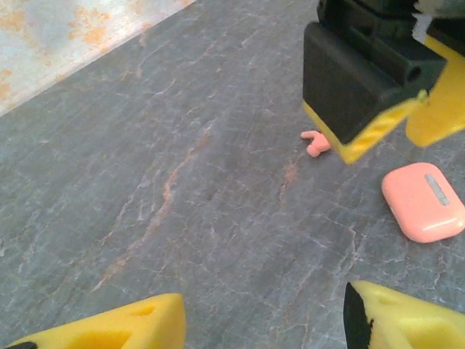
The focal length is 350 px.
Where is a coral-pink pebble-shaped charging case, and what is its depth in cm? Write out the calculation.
Pixel: (428, 210)
Opposite edges: (407, 165), (443, 238)
Size in the image = √((443 − 407)² + (238 − 165)²) = 81 px
Physical size ≈ 5.8 cm
Depth = focal length × physical size / size in the image = 350 × 5.8 / 81 = 25.1 cm
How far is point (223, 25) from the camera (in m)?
0.468
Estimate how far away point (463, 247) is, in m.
0.239
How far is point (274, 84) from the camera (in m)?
0.377
